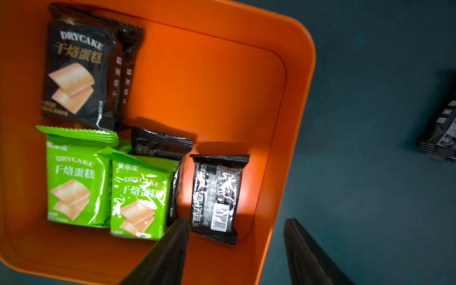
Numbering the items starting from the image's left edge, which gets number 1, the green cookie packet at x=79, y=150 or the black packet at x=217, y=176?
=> The green cookie packet.
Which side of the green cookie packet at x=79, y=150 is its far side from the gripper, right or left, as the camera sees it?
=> Left.
